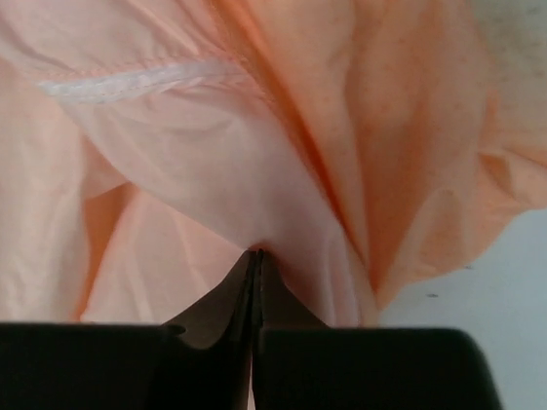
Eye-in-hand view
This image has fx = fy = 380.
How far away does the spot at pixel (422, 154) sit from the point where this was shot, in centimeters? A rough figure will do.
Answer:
Roughly 14 cm.
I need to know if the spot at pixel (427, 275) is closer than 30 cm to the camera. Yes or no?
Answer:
Yes.
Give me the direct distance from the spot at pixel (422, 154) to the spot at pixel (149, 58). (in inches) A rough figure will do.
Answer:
Roughly 4 in.
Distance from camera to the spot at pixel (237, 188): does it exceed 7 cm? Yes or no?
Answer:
Yes.
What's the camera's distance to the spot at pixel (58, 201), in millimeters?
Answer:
Roughly 161 mm.
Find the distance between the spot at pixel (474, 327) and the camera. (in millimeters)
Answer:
Roughly 192 mm.
